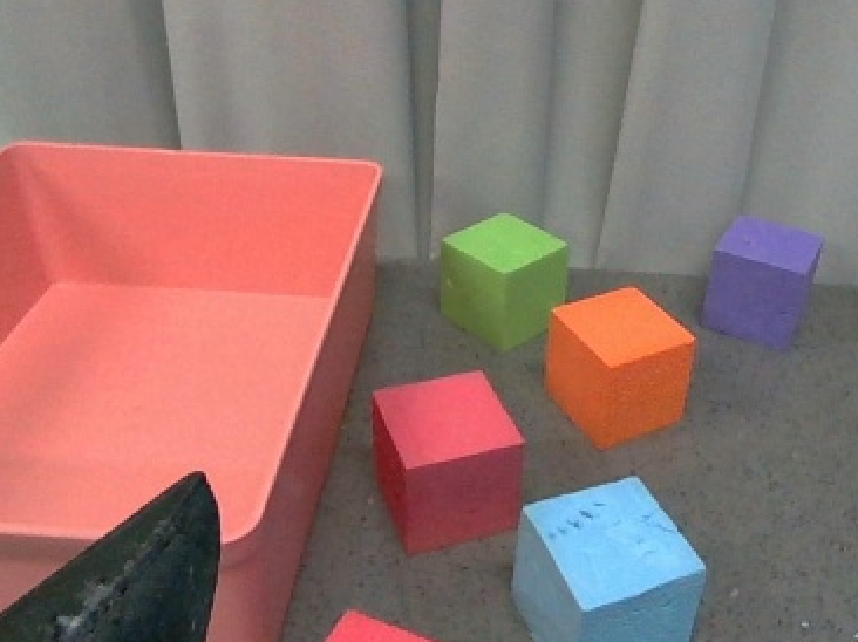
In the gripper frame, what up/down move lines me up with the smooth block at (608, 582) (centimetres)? down by 20.7 centimetres
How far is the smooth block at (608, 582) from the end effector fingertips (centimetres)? 28.9 centimetres
